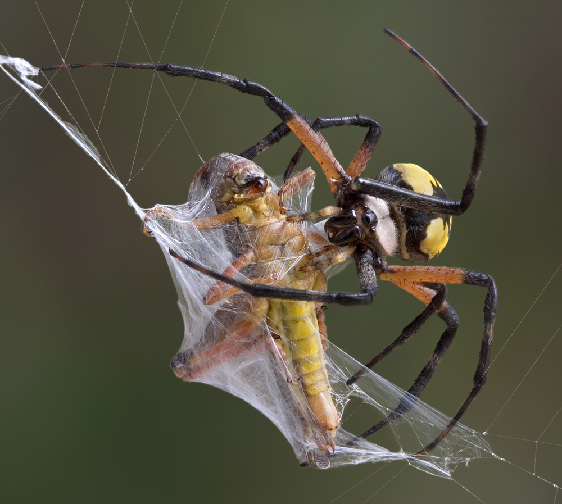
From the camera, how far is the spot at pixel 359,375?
9.8 cm
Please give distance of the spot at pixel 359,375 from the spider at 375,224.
1.9 cm
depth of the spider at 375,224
9.8 cm
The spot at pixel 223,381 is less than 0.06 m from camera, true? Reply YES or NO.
NO
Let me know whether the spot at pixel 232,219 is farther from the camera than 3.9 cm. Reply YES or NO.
YES
